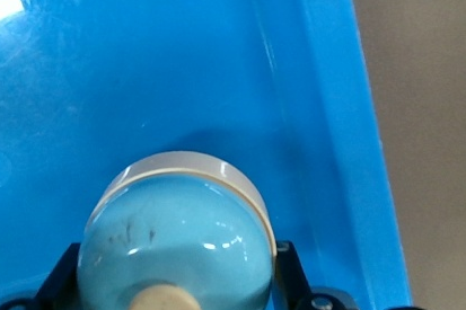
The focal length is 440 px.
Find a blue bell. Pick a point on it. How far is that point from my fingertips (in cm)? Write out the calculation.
Where the fingertips would meet: pixel (180, 259), depth ~ 16.4 cm
Blue bell: pixel (175, 267), depth ~ 11.6 cm
Forward = object depth - fingertip depth = 11.6 - 16.4 = -4.8 cm
Right of the fingertips ~ 0.2 cm
Down from the fingertips ~ -1.5 cm
Straight-line distance = sqrt(forward**2 + right**2 + down**2) = sqrt((-4.8)**2 + 0.2**2 + (-1.5)**2) = 5.0 cm
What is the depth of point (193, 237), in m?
0.118
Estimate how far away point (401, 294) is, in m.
0.149
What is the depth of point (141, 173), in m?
0.139
